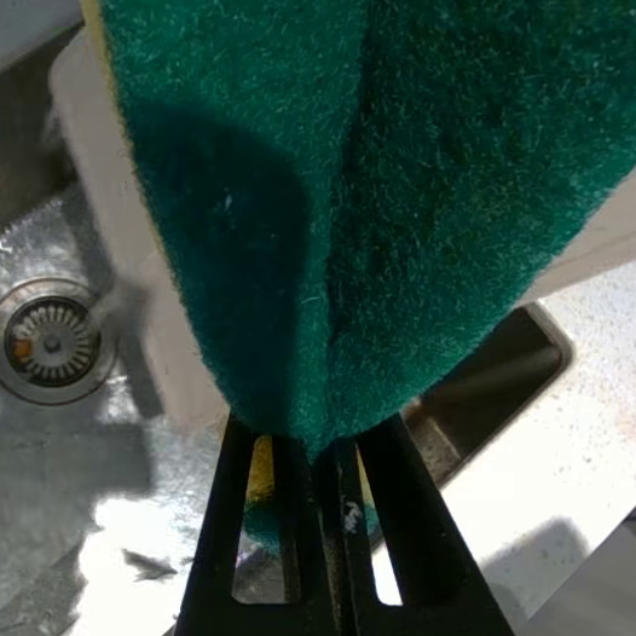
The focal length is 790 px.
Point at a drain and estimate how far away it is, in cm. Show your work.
Position in the image: (47, 342)
Opposite edges: (19, 284), (68, 403)
Span in the image = √((68 - 19)² + (403 - 284)²) = 129 px
True span ≈ 12.0 cm
Depth = focal length · true span / span in the image = 790 · 12.0 / 129 = 73.5 cm
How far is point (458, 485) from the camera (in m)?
0.508
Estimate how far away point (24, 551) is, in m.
0.683
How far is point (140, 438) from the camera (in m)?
0.720
